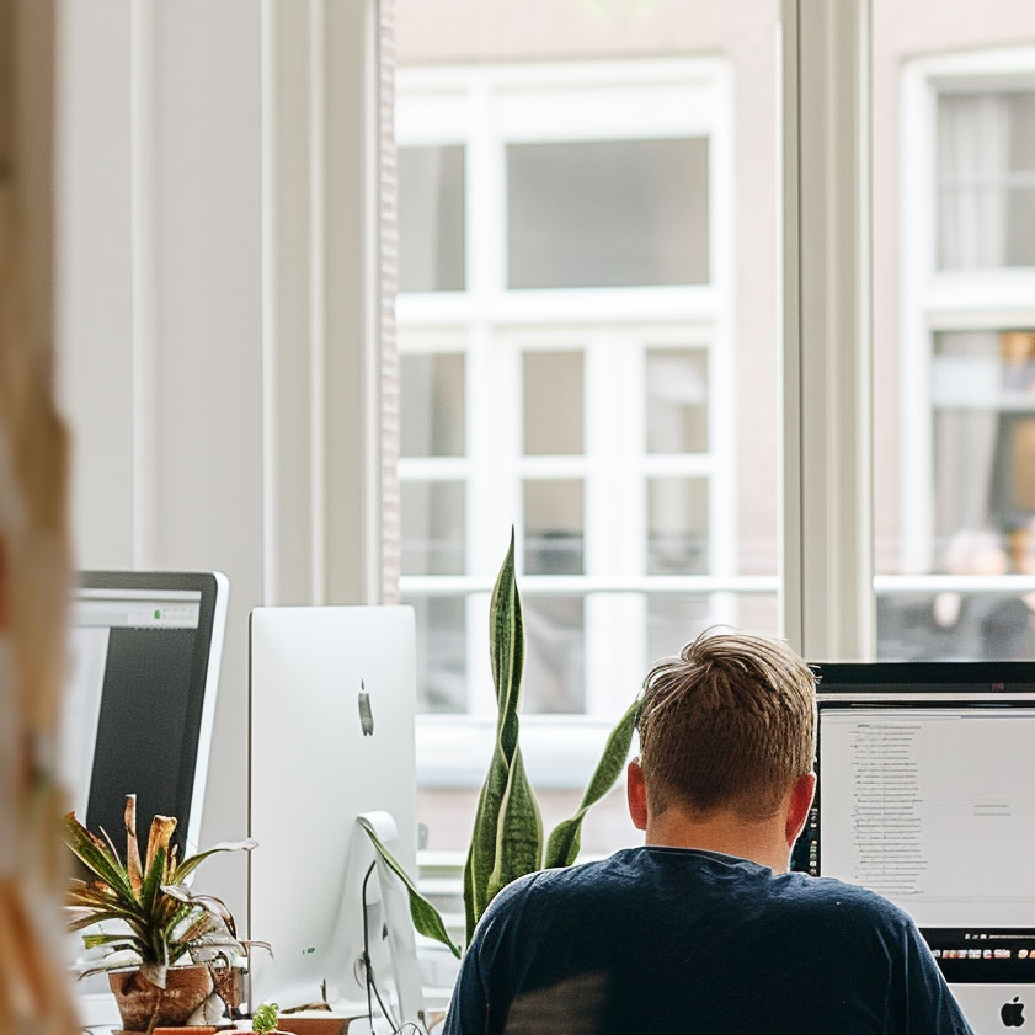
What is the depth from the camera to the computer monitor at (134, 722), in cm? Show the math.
Opposite edges: (135, 568), (117, 840)
Actual size parallel to the image plane ≈ 30.2 cm
Apparent size = √((135 − 117)² + (840 − 568)²) = 273 px
Focal length ≈ 3230 px
Depth = focal length × actual size / apparent size = 3230 × 30.2 / 273 = 357.3 cm
